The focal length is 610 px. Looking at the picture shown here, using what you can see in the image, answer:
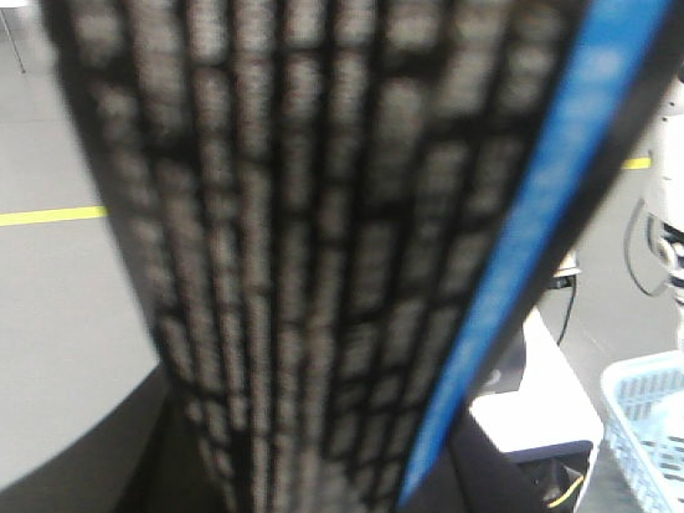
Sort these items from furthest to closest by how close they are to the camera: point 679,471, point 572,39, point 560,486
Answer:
point 679,471 > point 560,486 > point 572,39

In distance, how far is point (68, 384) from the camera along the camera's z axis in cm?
141.0

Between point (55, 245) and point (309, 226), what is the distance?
1.94m

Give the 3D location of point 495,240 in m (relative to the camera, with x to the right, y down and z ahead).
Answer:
(0.013, -0.001, 0.053)

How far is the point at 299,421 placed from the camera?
6.5 centimetres

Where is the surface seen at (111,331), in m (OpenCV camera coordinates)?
(-0.584, 0.189, 1.533)

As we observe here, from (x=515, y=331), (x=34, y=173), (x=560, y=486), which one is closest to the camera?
(x=515, y=331)

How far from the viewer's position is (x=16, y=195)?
198.8cm

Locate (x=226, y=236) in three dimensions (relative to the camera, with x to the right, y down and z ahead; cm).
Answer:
(-1.0, -0.2, 5.3)

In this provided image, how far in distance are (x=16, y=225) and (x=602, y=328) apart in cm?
170.3

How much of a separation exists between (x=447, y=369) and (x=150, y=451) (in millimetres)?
43

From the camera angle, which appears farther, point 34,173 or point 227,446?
point 34,173

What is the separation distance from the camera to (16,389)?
140.0 centimetres

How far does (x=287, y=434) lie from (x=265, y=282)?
2.1 centimetres

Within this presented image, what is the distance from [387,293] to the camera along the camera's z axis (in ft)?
0.18

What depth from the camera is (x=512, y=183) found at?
5.0 centimetres

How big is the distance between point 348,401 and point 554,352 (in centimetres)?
108.9

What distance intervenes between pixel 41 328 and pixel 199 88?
1.69m

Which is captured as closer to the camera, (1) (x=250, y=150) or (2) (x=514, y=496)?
(1) (x=250, y=150)

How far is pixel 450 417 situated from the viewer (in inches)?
2.73

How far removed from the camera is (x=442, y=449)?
8.1 centimetres

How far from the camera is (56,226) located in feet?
6.11

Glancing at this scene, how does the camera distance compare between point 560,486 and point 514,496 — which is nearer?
point 514,496
